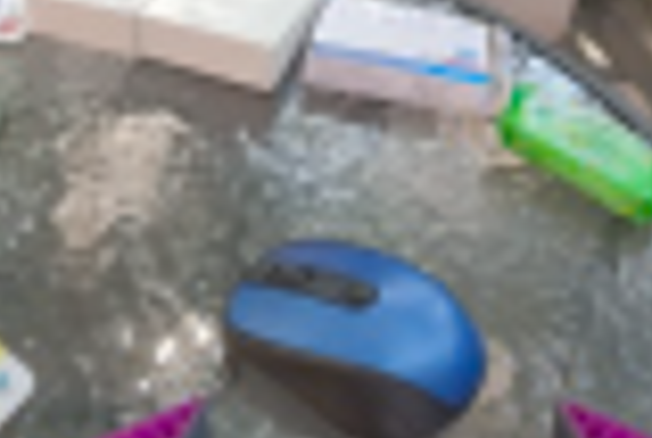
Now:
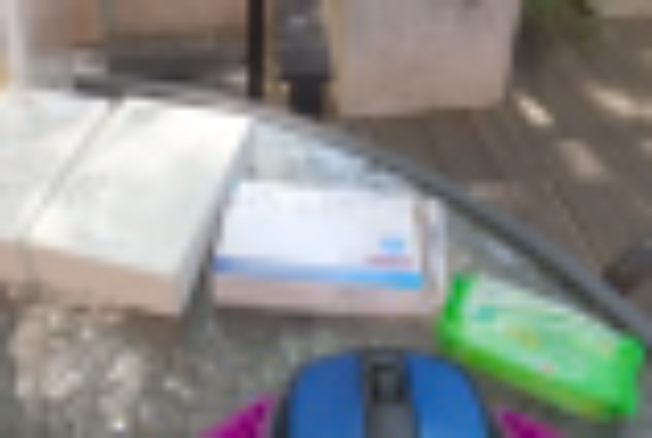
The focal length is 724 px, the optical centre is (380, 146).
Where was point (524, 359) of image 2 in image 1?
[573, 152]
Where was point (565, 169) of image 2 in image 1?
hidden
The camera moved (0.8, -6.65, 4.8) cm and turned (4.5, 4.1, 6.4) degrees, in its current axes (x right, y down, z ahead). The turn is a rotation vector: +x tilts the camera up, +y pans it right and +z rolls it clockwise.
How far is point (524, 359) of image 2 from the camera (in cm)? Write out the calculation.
Match in image 1: (573, 152)
Lens distortion: too large to triangulate
Depth by eye ≈ 28.3 cm
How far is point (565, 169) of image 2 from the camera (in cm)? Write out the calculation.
Match in image 1: hidden, so can't triangulate
Depth by eye ≈ 166.4 cm
